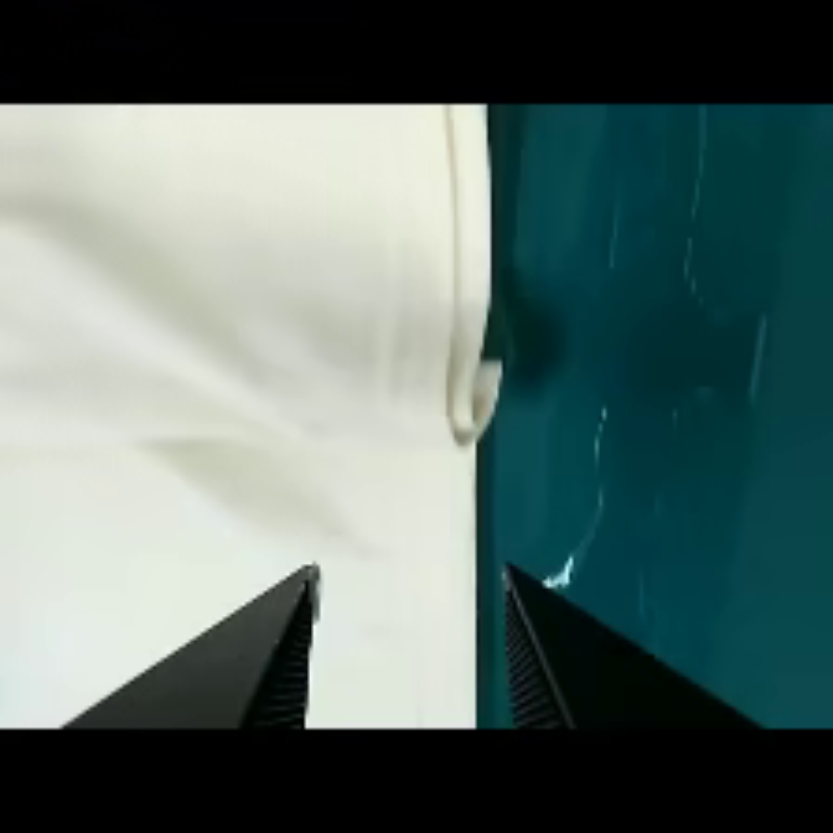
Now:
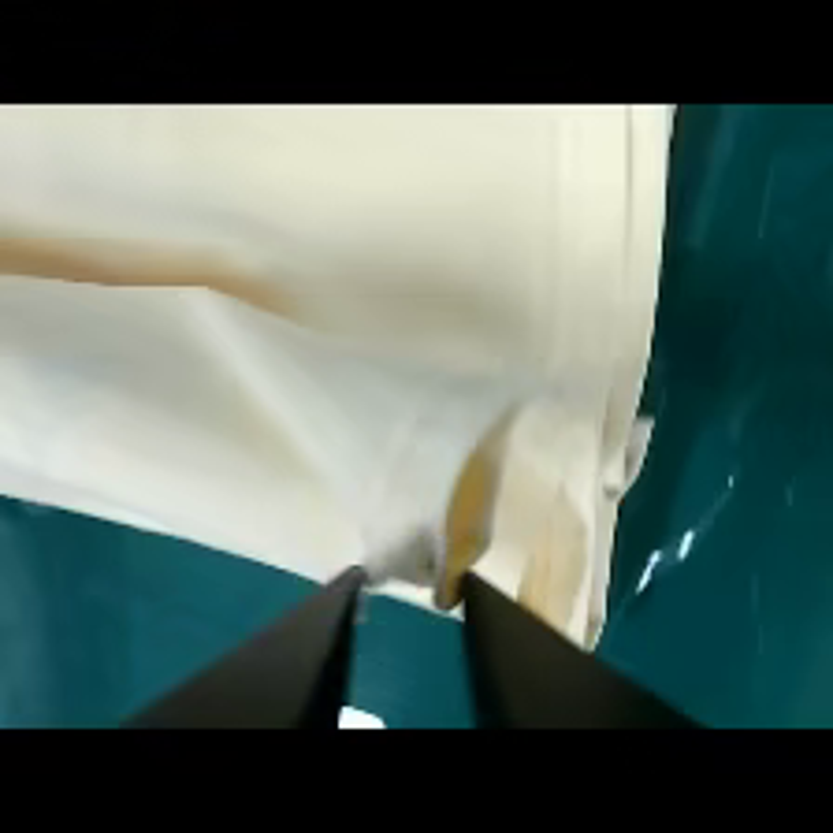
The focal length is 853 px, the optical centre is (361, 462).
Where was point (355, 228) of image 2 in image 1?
[203, 424]
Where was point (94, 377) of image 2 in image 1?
out of view
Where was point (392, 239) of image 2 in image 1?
[239, 431]
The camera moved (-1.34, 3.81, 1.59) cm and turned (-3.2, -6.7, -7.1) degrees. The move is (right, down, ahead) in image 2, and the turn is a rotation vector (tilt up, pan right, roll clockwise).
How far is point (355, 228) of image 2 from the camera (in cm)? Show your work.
In image 1: (203, 424)
Lens distortion: small
Corrected for the turn = (203, 424) rotated by (3.2, 6.7, 7.1) degrees = (312, 364)
Parallax in y = 364 - 228 = 136 px
Pixels from centre = 364 - 462 = -98 px
Depth = (focal length · move down - pixels from centre · move ahead) / parallax = (853 · 3.81 - (-98) · 1.59) / 136 = (3249.93 - (-155.82)) / 136 = 3405.75 / 136 = 25.0 cm
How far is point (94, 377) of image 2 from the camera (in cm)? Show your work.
In image 1: out of view, so can't triangulate
Estimated depth ≈ 30.0 cm
